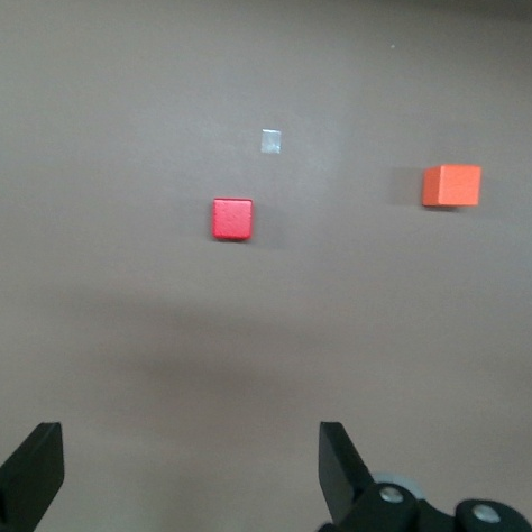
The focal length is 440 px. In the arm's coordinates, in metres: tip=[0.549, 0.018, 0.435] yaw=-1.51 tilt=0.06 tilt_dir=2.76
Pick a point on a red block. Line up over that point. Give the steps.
Red block: at (231, 212)
Where the gripper would land: (220, 267)
Offset right in the image: about 0.017 m
Offset up in the image: about 0.076 m
Image right, in the arm's axes = (cos(yaw), sin(yaw)) = (cos(-1.51), sin(-1.51)) = (0.061, -0.998)
Image up, in the arm's axes = (-sin(yaw), cos(yaw)) = (0.998, 0.061)
Move = offset right * image right + offset up * image up = 0.017 * (0.061, -0.998) + 0.076 * (0.998, 0.061) = (0.077, -0.012) m
Goal = tip + move = (0.549, 0.018) + (0.077, -0.012) = (0.626, 0.006) m
Distance to move = sqrt(0.077^2 + (-0.012)^2) = 0.078 m
Lined up before the move (within 0.02 m)? 0.078 >= 0.02, so no
